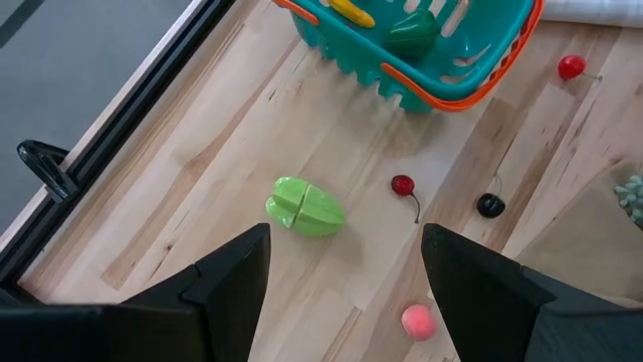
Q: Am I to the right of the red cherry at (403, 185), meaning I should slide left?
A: Nope.
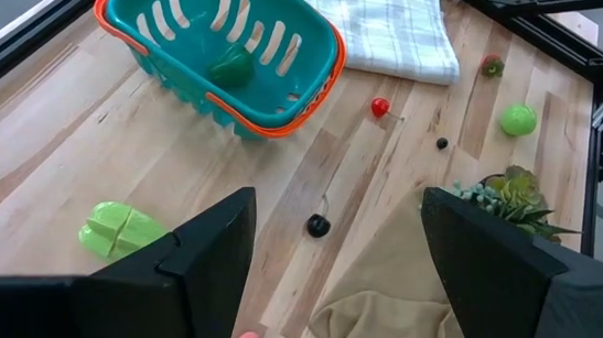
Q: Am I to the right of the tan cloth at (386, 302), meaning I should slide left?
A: Nope.
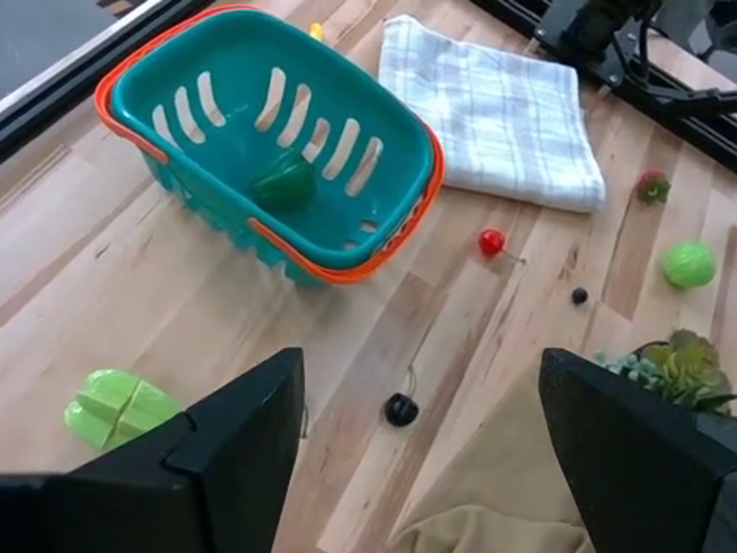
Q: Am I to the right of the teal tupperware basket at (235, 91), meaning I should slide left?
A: Yep.
